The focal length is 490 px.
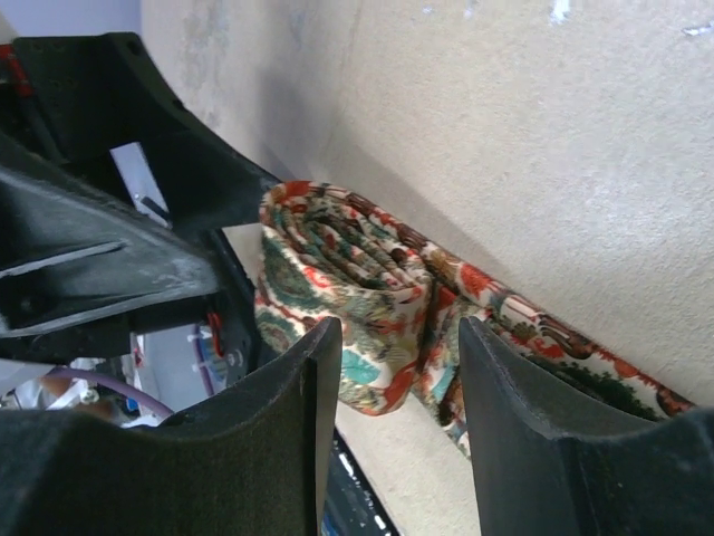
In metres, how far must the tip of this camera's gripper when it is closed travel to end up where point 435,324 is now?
0.025

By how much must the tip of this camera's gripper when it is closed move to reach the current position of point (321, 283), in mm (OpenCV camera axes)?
(-25, -13, 12)

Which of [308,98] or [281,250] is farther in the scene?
[308,98]

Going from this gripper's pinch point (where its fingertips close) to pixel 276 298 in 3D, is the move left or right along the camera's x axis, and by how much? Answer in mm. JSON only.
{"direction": "left", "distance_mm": 44}

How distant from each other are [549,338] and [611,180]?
0.047 m

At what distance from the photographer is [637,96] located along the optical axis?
0.105 meters

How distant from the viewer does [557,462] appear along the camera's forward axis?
0.173 ft

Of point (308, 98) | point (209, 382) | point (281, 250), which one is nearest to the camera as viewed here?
point (281, 250)

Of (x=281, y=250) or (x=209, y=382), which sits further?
(x=209, y=382)

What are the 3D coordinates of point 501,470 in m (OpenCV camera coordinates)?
(0.026, 0.036, 0.084)

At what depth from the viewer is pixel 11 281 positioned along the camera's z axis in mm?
186

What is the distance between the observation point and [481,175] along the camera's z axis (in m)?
0.151

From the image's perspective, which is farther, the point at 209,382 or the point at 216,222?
the point at 209,382

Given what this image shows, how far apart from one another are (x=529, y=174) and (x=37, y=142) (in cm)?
20.4

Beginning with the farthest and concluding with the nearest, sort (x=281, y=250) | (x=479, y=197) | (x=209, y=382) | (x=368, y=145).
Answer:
(x=209, y=382) > (x=368, y=145) > (x=281, y=250) > (x=479, y=197)

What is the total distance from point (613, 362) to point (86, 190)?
17.3cm

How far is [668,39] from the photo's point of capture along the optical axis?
0.098 metres

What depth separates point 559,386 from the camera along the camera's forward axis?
3.40 inches

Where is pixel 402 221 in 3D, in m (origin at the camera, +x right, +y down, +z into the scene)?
(0.018, -0.018, 0.190)

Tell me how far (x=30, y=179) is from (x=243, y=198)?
0.319 ft

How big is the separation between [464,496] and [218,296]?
0.267m

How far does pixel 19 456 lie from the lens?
0.112ft

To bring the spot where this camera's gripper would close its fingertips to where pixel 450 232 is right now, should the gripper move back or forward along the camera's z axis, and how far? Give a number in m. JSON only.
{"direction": "forward", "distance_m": 0.019}

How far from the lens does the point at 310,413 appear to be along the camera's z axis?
99mm

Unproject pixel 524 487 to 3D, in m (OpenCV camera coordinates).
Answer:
(0.024, 0.032, 0.067)

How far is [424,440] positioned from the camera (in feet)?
0.666

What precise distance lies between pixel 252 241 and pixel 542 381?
278 mm
